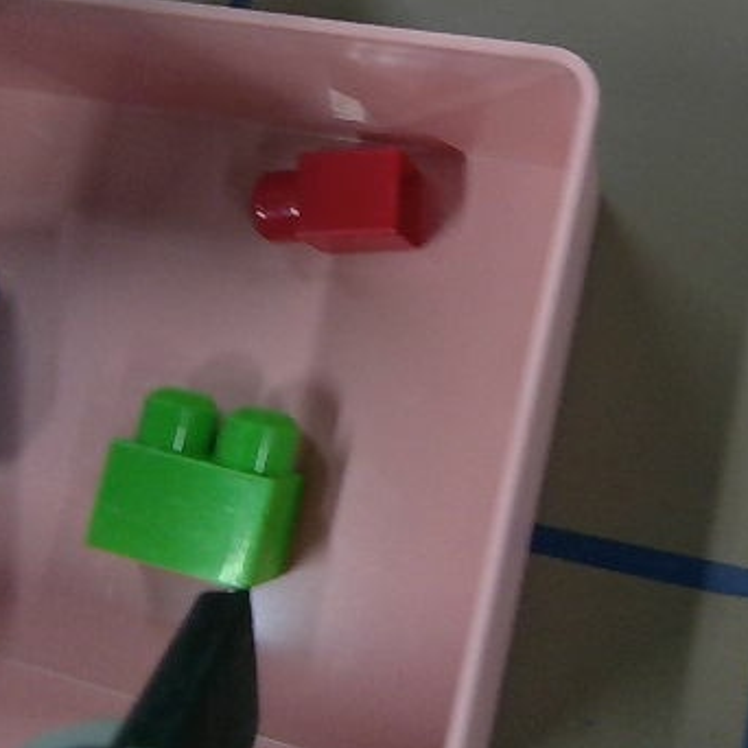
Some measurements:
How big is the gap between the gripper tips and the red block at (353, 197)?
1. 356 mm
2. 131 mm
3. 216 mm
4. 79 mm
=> 3.
